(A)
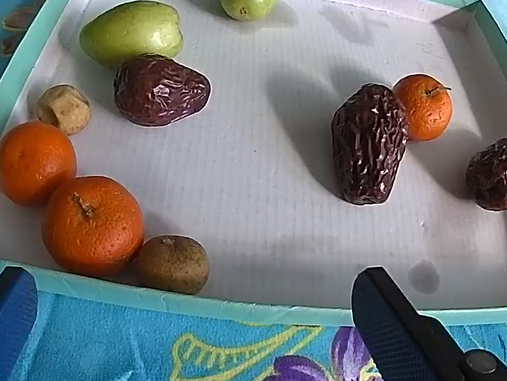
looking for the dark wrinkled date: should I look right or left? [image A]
left
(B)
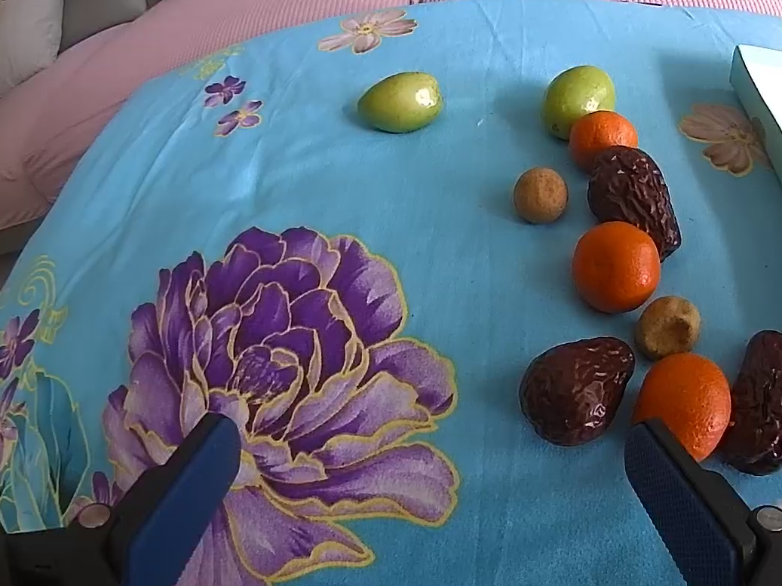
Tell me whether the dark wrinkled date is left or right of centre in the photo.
right
